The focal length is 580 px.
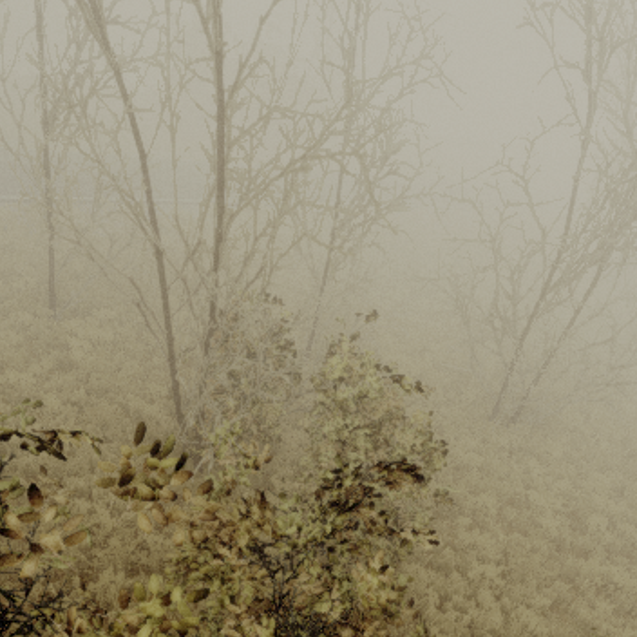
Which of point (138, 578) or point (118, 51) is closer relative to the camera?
point (138, 578)

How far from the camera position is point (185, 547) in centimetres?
428

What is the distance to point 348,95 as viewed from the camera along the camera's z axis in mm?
7499

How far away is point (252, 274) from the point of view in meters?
19.2

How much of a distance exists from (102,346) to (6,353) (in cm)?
198

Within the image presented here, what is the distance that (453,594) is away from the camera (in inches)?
341

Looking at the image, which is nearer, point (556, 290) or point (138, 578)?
point (138, 578)

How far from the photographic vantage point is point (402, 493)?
21.2 feet

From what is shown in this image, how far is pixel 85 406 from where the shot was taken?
1169 cm

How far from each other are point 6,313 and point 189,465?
6.68m

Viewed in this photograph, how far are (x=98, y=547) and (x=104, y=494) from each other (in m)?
1.44

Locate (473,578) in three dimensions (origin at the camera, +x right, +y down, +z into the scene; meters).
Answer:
(2.51, 4.22, 8.86)

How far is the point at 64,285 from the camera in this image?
51.8 feet

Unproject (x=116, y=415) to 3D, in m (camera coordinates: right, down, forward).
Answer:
(-3.92, 1.94, 11.24)

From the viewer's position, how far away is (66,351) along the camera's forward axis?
42.2 ft

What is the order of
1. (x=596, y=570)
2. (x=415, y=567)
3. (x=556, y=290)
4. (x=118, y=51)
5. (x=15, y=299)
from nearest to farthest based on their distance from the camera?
1. (x=415, y=567)
2. (x=596, y=570)
3. (x=556, y=290)
4. (x=15, y=299)
5. (x=118, y=51)

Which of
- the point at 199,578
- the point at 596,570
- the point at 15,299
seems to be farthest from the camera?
the point at 15,299

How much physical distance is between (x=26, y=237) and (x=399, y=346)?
1144 centimetres

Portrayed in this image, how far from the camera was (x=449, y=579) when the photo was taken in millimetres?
8953

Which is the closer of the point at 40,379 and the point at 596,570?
the point at 596,570
